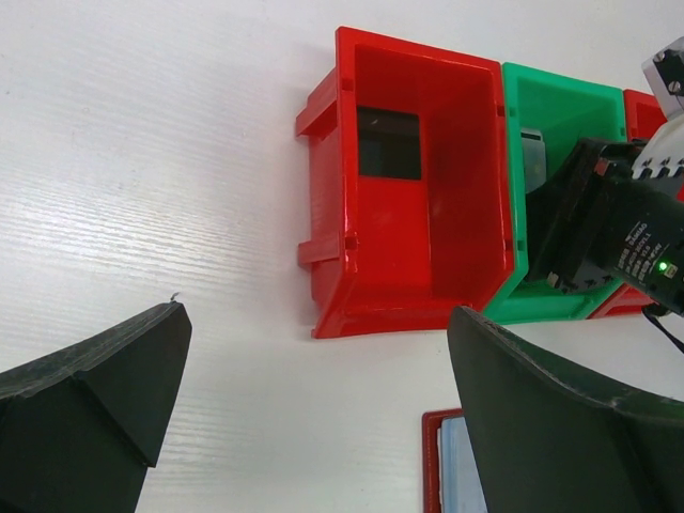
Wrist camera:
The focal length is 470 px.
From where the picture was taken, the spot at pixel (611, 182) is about 0.274 m away.
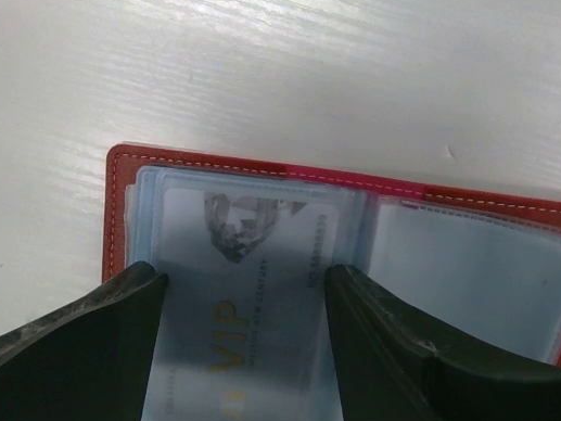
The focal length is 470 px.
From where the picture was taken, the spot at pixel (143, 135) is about 0.150 m away.
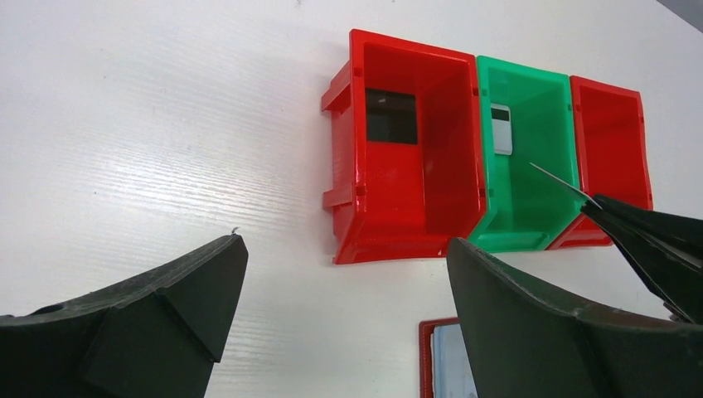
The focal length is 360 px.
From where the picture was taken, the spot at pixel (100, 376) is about 0.067 m away.
